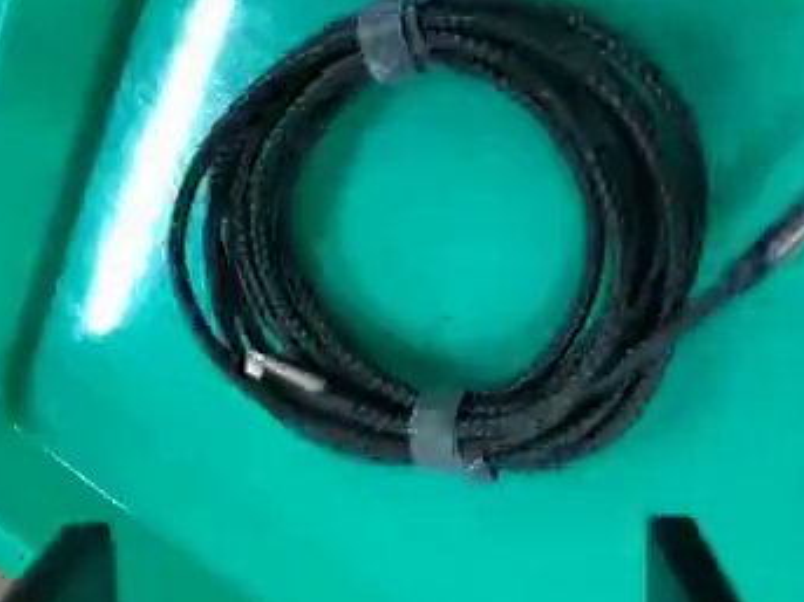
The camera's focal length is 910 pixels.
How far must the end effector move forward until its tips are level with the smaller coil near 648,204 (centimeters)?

around 5.7 centimeters

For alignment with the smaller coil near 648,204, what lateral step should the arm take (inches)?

2.2 inches right

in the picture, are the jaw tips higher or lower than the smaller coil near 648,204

lower

